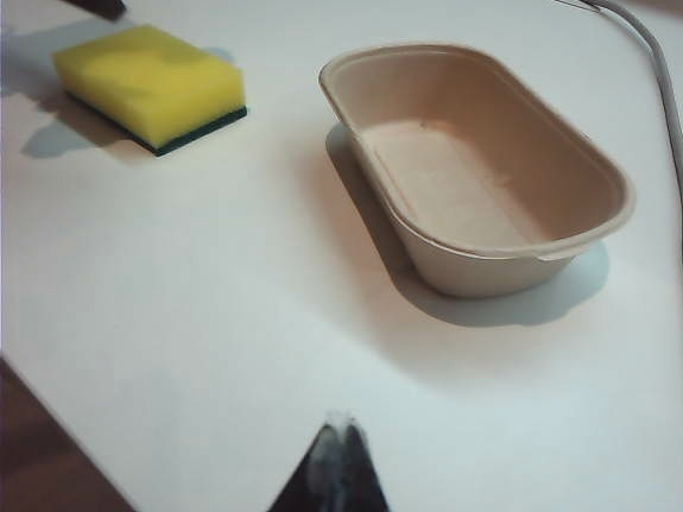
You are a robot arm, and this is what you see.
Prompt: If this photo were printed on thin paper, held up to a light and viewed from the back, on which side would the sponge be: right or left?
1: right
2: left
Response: 1

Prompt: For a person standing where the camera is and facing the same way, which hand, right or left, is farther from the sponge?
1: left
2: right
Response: 2

